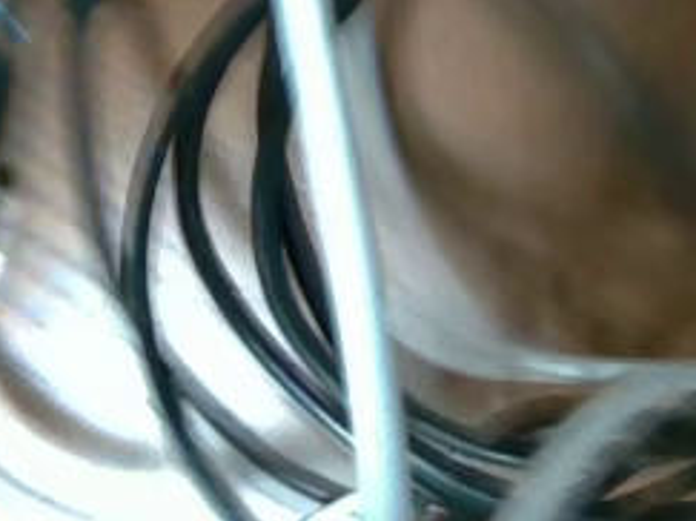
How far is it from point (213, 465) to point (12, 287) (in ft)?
0.18

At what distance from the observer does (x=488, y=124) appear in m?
0.18

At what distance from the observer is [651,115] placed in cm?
18.0

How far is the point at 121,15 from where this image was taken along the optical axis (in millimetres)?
185

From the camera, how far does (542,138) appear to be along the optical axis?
18.2 centimetres

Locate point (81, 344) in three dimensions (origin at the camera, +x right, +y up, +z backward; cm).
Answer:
(-5.6, -1.8, -19.6)

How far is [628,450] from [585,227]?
0.155ft

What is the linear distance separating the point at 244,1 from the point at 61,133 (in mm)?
46

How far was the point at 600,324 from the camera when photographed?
7.36 inches

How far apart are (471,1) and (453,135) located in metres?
0.03

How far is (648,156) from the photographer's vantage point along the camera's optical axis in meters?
0.18

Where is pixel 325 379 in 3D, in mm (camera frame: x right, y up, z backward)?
(-5, -25, -192)

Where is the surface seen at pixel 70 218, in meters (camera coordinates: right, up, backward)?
(-0.057, 0.008, -0.192)

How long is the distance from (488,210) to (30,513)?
4.69 inches

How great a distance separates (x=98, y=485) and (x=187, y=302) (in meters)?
0.05

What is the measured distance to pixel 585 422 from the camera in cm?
18.9

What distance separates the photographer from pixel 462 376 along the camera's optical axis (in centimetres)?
19.1

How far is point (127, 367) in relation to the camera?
197 mm
